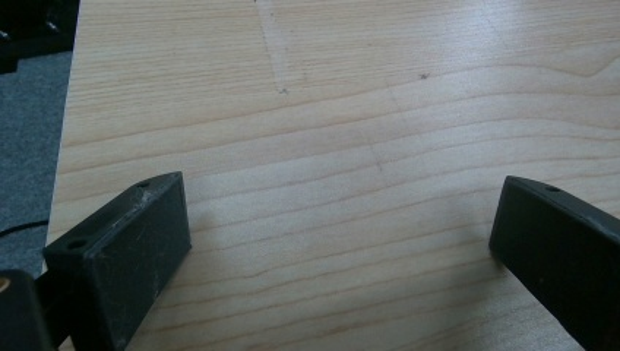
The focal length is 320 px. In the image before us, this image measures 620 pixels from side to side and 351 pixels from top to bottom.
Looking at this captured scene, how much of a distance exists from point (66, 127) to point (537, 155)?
0.558 ft

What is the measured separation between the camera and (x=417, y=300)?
91mm

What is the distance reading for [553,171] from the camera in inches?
4.25

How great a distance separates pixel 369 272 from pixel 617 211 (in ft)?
0.275

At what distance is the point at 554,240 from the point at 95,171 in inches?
5.21

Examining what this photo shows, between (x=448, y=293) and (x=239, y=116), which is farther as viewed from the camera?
(x=239, y=116)

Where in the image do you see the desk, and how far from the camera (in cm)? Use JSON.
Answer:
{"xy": [329, 88], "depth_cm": 12.3}

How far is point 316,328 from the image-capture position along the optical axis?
88 millimetres

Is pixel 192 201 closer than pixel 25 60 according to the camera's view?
Yes

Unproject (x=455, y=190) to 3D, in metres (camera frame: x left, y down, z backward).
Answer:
(-0.048, 0.005, -0.105)

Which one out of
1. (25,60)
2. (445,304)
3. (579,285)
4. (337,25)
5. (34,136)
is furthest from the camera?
(25,60)

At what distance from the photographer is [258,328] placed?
8.8 cm

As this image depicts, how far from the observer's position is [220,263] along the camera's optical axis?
0.312ft

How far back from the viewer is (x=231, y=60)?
130 mm

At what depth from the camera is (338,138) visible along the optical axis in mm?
114

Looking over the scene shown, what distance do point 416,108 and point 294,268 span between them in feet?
0.240

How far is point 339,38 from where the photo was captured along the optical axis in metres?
0.135

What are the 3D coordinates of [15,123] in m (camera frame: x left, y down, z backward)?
(0.827, -0.147, -0.884)
